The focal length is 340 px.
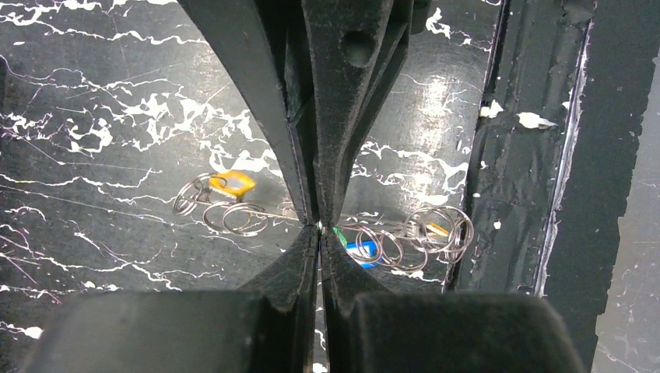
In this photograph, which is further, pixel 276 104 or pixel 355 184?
pixel 355 184

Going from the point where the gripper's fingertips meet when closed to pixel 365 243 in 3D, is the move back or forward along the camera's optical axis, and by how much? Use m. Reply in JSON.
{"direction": "forward", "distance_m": 0.131}

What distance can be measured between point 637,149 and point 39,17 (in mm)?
524

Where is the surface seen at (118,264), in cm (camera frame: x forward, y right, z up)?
(29.7, -18.3, -6.7)

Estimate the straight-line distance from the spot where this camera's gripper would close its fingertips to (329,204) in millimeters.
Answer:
30

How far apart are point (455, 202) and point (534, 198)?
0.211 feet

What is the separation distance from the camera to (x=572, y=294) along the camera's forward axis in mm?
270

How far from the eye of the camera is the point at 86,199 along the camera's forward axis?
299mm

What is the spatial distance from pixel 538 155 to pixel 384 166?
0.413 ft

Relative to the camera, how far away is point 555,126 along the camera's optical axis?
0.272m

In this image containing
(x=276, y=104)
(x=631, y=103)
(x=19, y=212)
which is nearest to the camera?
(x=276, y=104)

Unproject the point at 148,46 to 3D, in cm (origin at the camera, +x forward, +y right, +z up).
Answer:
(29.4, -15.5, 12.7)

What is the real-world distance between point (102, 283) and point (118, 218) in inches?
2.38

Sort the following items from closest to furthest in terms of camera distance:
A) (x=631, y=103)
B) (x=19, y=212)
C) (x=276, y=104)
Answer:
(x=276, y=104)
(x=631, y=103)
(x=19, y=212)

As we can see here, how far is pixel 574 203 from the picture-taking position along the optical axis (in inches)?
10.58

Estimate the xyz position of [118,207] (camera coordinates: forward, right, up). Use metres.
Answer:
(0.297, -0.182, -0.016)

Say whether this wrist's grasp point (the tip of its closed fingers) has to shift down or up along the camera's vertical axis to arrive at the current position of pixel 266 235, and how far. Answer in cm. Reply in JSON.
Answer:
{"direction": "down", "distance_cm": 2.2}

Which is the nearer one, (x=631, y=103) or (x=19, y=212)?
(x=631, y=103)

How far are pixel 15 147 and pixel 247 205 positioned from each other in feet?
0.731

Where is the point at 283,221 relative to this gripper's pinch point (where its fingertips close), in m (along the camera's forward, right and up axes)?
(0.137, -0.032, -0.010)

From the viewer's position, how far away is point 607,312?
268 millimetres

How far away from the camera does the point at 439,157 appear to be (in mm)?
278

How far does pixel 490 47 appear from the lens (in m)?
0.274

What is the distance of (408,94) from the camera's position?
279 mm

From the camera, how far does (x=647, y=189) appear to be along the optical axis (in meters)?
0.266

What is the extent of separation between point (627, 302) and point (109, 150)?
1.491 feet
